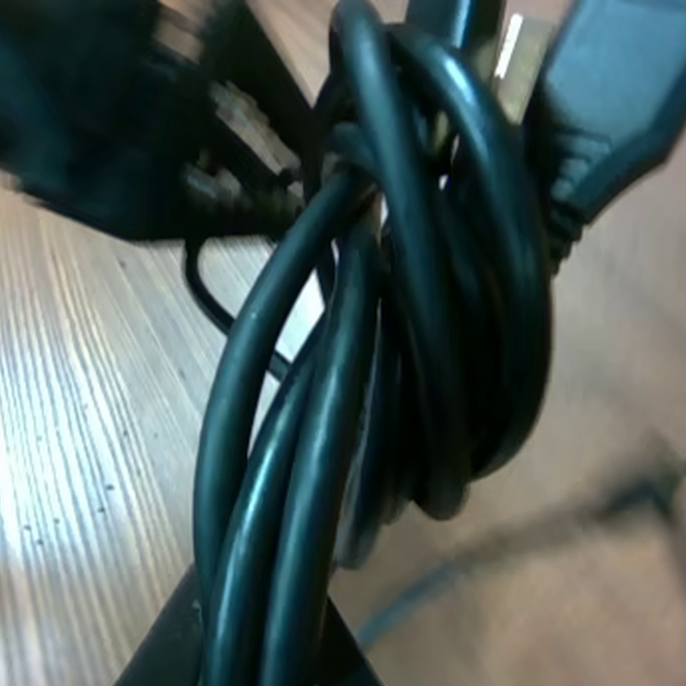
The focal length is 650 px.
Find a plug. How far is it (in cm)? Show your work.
Pixel: (637, 52)
Opposite edges: (543, 71), (674, 143)
Span in the image = sqrt((674 - 543)^2 + (143 - 71)^2) = 149 px
Actual span ≈ 2.0 cm
Depth = focal length * actual span / span in the image = 650 * 2.0 / 149 = 8.7 cm
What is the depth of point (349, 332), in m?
0.07
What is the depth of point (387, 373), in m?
0.08
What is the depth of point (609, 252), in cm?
34.9
